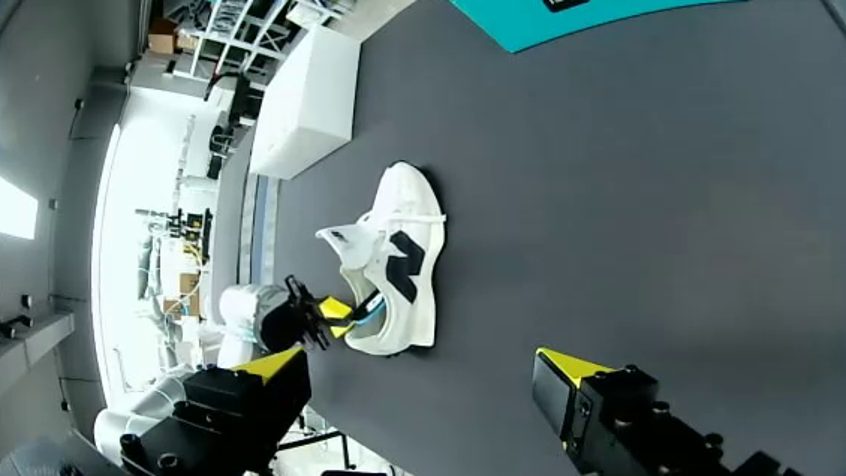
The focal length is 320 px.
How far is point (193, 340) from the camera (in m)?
3.64
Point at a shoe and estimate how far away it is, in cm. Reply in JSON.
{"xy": [388, 252], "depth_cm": 42.5}
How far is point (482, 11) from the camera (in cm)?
31.1
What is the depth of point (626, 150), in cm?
28.3
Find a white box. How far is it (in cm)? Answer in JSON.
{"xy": [304, 121], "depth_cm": 59.1}
